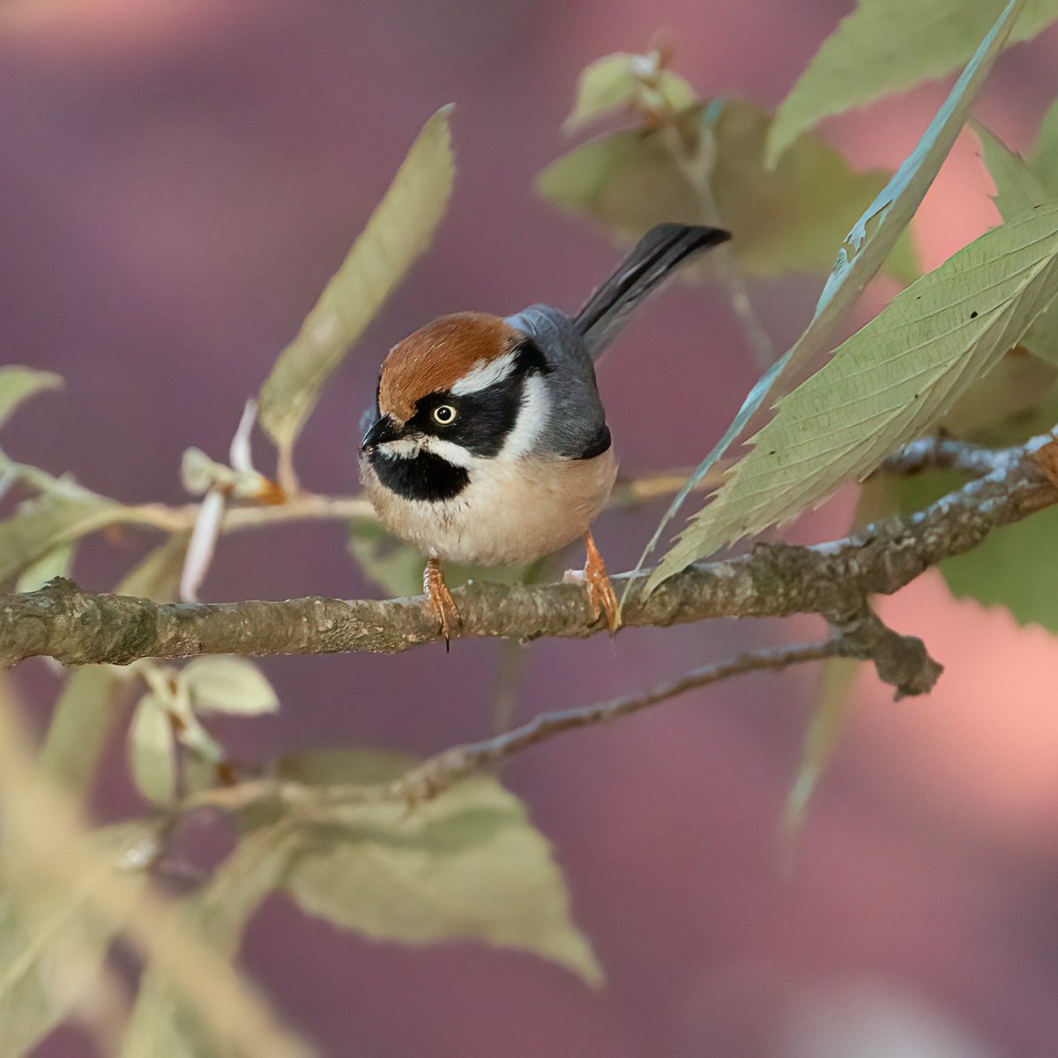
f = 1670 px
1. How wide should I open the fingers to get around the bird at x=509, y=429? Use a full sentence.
The estimated width of the bird at x=509, y=429 is 0.043 meters.
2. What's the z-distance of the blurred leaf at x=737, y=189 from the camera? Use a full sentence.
The camera is separated from the blurred leaf at x=737, y=189 by 0.314 meters.
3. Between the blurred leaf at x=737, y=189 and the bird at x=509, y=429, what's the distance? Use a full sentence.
A string stretched from the blurred leaf at x=737, y=189 to the bird at x=509, y=429 would measure 0.073 meters.
